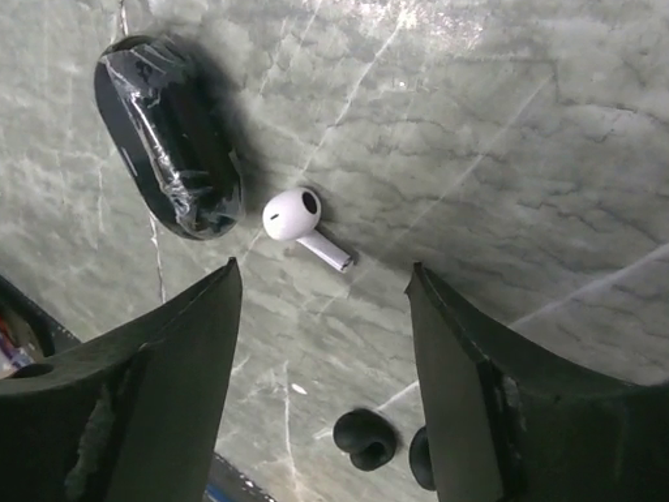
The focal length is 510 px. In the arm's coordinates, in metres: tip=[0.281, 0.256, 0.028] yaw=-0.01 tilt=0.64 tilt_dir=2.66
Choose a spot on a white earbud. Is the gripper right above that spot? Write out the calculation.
White earbud: pixel (294, 211)
Going straight down, the gripper lands at: (354, 250)
Offset right in the image ≈ -0.015 m
Offset up in the image ≈ 0.015 m
Image right, in the arm's axes = (cos(yaw), sin(yaw)) = (cos(-0.01), sin(-0.01)) = (1.000, -0.010)
Image up, in the arm's axes = (-sin(yaw), cos(yaw)) = (0.010, 1.000)
Move = offset right × image right + offset up × image up = -0.015 × (1.000, -0.010) + 0.015 × (0.010, 1.000) = (-0.015, 0.015) m
Goal = tip + move = (0.281, 0.256) + (-0.015, 0.015) = (0.266, 0.271) m
Distance to move = √((-0.015)² + 0.015²) = 0.021 m
Lined up (within 0.02 m)? 0.021 ≥ 0.02, so no
